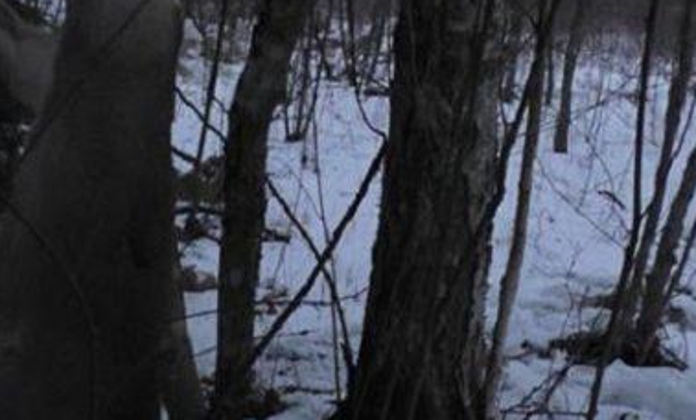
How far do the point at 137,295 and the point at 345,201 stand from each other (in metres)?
6.46

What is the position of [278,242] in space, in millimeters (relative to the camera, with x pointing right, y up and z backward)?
(-485, -224, -6706)

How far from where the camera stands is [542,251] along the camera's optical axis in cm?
735

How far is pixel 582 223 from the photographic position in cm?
862

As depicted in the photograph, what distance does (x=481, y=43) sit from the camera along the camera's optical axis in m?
1.66

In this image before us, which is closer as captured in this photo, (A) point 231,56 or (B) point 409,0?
(B) point 409,0

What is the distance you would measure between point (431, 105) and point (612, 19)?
63.5 ft

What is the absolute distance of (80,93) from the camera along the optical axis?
2.12 m

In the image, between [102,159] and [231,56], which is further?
[231,56]

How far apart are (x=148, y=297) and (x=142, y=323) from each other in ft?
0.22

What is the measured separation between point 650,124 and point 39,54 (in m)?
11.7

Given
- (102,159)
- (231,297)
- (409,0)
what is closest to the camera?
(102,159)

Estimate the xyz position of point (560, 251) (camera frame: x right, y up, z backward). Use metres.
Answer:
(1.60, -0.31, -7.49)

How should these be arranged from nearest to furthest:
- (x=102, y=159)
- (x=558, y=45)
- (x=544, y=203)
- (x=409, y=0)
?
(x=102, y=159), (x=409, y=0), (x=544, y=203), (x=558, y=45)

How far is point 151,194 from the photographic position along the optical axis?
2.14m

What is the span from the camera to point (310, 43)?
8.02 metres

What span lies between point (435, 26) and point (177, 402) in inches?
52.7

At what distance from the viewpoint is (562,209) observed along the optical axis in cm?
909

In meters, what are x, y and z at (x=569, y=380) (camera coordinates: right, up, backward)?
(0.99, -0.77, -4.45)

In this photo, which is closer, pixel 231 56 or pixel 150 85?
pixel 150 85

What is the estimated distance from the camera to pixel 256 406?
370 cm

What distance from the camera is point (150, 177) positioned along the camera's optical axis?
214cm

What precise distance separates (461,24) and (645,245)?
84.5 inches
